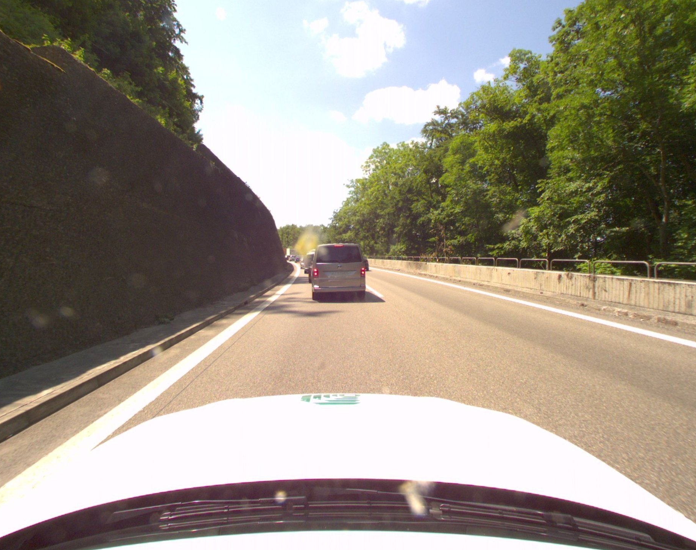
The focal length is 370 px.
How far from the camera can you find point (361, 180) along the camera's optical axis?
193 ft

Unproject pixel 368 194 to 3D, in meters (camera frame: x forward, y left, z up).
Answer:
(67.13, -3.45, 14.65)

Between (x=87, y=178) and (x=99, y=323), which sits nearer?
(x=99, y=323)

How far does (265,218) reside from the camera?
32.1m

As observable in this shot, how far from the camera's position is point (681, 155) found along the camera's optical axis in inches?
635

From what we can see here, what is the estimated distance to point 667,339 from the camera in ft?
22.0

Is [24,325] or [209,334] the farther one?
[209,334]

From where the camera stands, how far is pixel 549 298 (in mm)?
11891

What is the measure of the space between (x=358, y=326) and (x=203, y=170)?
10511mm

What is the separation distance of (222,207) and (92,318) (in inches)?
433

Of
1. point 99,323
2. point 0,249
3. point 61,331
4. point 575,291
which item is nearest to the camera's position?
point 0,249

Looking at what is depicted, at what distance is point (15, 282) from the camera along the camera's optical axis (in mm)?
4478

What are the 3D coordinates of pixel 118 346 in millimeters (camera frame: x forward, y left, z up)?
(5521, 3538, -1072)

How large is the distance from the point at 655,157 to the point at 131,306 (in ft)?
68.6

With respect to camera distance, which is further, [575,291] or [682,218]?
[682,218]

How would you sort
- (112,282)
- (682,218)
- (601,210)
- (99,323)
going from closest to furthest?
(99,323)
(112,282)
(682,218)
(601,210)

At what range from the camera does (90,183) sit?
21.4 ft

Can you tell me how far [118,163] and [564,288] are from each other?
13163 mm

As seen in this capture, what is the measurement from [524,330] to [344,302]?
18.4 ft

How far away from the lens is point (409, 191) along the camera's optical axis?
4159 cm

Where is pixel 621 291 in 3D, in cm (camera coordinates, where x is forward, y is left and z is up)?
(1007, -702, -40)

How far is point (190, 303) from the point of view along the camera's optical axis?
9721 mm

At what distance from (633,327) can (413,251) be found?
148 ft
